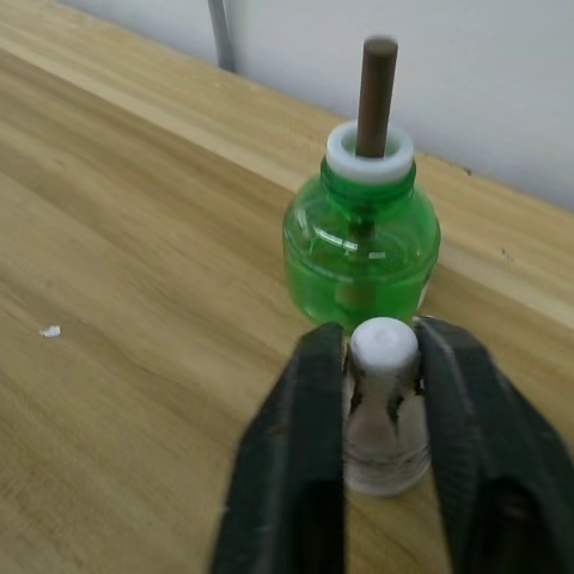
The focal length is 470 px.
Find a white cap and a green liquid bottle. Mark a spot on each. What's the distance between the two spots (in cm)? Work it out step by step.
White cap: pixel (391, 168), depth ≈ 10.0 cm
Green liquid bottle: pixel (361, 232), depth ≈ 11.2 cm
Gap across the image ≈ 1.4 cm
Depth gap = 11.2 − 10.0 = 1.2 cm
Total distance = √(gap across the image² + depth gap²) = √(1.4² + 1.2²) = 1.8 cm
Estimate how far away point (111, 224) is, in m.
0.165
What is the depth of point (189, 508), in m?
0.110
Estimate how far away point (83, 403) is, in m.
0.124
